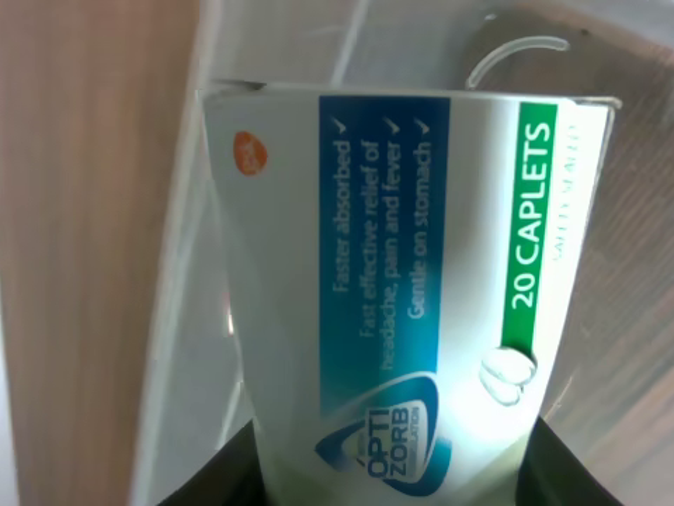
Operator: Does pixel column 641, row 311 fall at a range of less than 30 cm from the camera? (yes/no)
Robot: yes
Operator: Does pixel column 320, row 422 fall at a range of less than 10 cm from the camera? (yes/no)
Robot: yes
Operator: Does pixel column 521, row 390 fall at a range of less than 3.1 cm from the camera? (yes/no)
Robot: no
Operator: Does pixel column 659, row 432 fall at a range of less than 10 cm from the camera? (yes/no)
Robot: no
Operator: Does pixel column 205, row 267 fall at a range of less than 40 cm from the camera? (yes/no)
Robot: yes
Operator: Does pixel column 104, row 196 fall at a range of less than 18 cm from the camera? (yes/no)
Robot: no
Operator: So how far away from us is pixel column 622, row 194 in this picture? No need to be exact.
Robot: 13 cm
Operator: What is the Euclidean distance between pixel column 622, row 194 and pixel column 641, row 311? No need to be exact.
Robot: 4 cm
